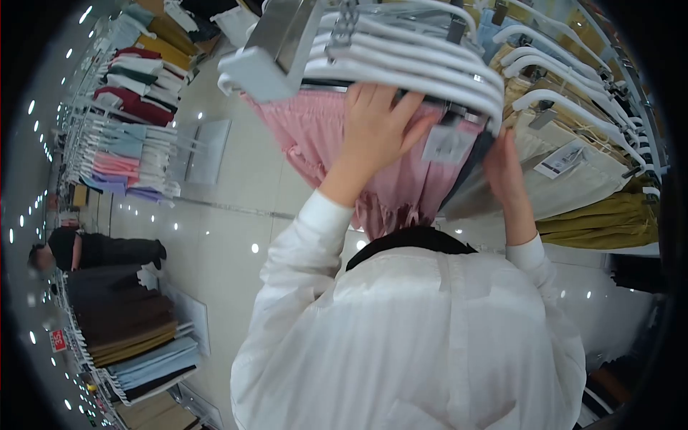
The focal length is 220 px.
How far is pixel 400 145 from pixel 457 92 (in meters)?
0.088

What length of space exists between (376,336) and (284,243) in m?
0.200

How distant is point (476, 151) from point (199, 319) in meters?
2.378

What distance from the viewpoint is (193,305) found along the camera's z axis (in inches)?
68.93

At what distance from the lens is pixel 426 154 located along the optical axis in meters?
0.292

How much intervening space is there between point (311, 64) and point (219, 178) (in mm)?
1995

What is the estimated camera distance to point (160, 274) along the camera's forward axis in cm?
202.1

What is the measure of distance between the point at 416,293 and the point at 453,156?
20.4 cm

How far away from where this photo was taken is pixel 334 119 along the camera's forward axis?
27.2 cm

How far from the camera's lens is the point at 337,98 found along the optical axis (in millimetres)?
236

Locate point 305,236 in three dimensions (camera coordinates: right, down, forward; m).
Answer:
(-0.050, 0.018, 0.305)

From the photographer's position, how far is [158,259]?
82.30 inches

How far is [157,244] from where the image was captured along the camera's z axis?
2.111 meters

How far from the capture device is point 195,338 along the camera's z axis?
1.626 metres

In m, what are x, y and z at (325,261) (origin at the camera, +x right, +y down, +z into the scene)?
(-0.022, 0.057, 0.326)

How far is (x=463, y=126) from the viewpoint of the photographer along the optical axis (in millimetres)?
205

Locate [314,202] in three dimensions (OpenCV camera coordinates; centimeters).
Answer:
(-3.6, -2.9, 30.0)
